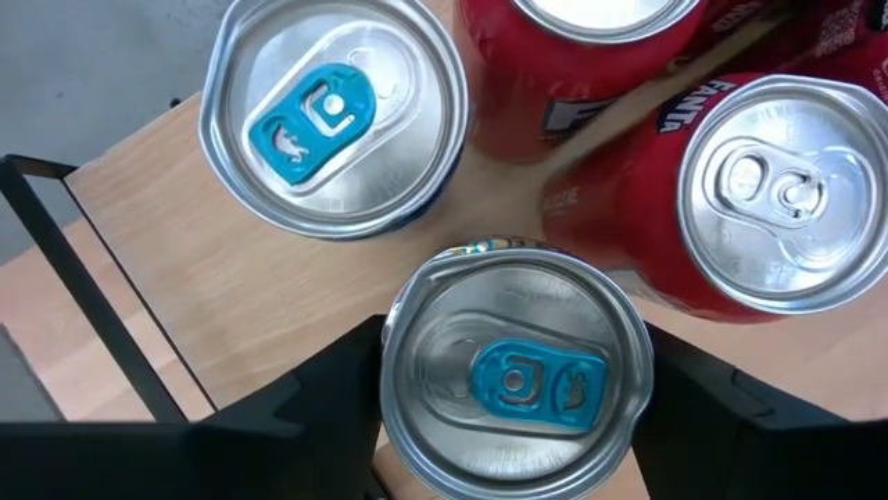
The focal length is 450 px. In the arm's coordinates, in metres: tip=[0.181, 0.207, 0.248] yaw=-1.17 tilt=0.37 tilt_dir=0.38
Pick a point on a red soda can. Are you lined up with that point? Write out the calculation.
Red soda can: pixel (726, 206)
Going straight down, the gripper lands at: (489, 333)
Error right in the picture ≈ 0.052 m
Error up in the picture ≈ 0.029 m
Picture right, in the arm's axes = (cos(yaw), sin(yaw)) = (cos(-1.17), sin(-1.17)) = (0.390, -0.921)
Picture up, in the arm's axes = (-sin(yaw), cos(yaw)) = (0.921, 0.390)
Move = error right × picture right + error up × picture up = 0.052 × (0.390, -0.921) + 0.029 × (0.921, 0.390) = (0.047, -0.037) m
New position = tip + move = (0.181, 0.207) + (0.047, -0.037) = (0.228, 0.170) m
Length of the move = √(0.047² + (-0.037)²) = 0.060 m
Lined up (within 0.02 m)? 0.060 ≥ 0.02, so no
